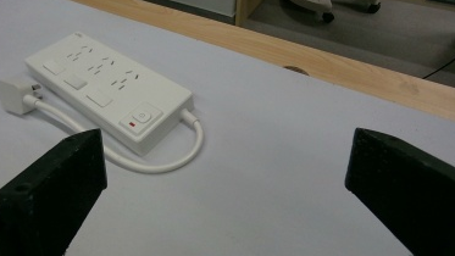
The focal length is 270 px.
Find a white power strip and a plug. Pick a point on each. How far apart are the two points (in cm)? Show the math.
White power strip: pixel (128, 99), depth ≈ 28.6 cm
Plug: pixel (15, 87), depth ≈ 28.5 cm
Gap in the image plane ≈ 12.4 cm
Depth gap = 28.6 - 28.5 = 0.1 cm
Distance = √(gap in the image plane² + depth gap²) = √(12.4² + 0.1²) = 12.4 cm
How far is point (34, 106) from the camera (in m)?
0.296
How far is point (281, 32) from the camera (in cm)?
153.6
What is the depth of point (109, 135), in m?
0.286
